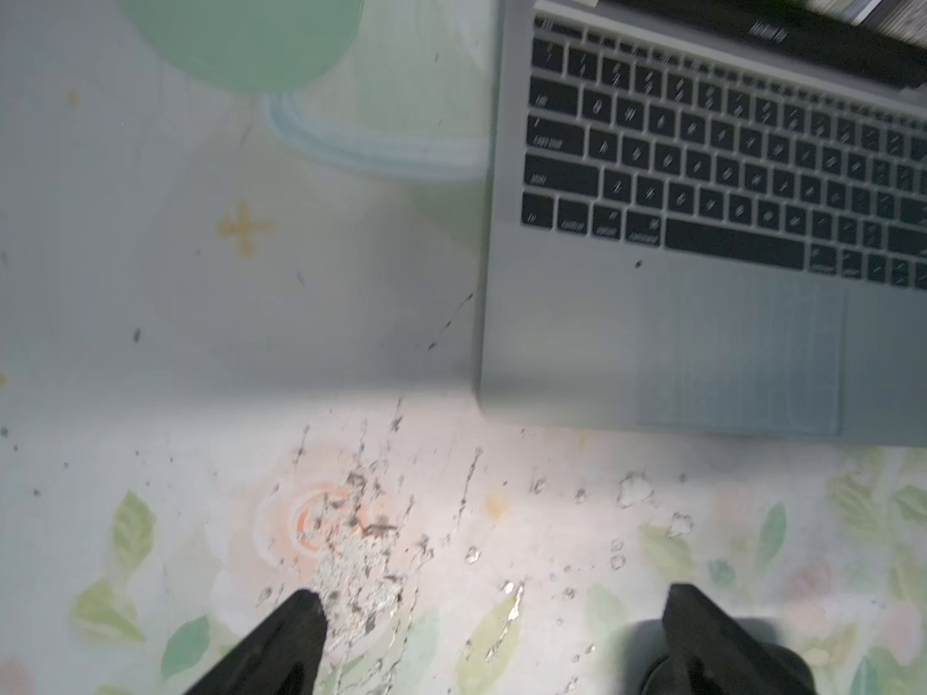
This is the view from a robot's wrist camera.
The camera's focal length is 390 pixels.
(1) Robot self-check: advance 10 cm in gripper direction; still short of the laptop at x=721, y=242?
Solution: Yes.
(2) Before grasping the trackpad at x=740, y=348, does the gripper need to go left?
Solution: No.
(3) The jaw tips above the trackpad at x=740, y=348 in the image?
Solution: No.
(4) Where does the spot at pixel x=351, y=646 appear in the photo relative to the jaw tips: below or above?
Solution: Below.
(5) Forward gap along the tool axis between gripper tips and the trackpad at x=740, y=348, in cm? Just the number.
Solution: 14.1
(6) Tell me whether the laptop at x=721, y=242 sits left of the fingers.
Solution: No.
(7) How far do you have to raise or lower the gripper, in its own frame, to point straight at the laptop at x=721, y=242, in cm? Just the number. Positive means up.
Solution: +5.0
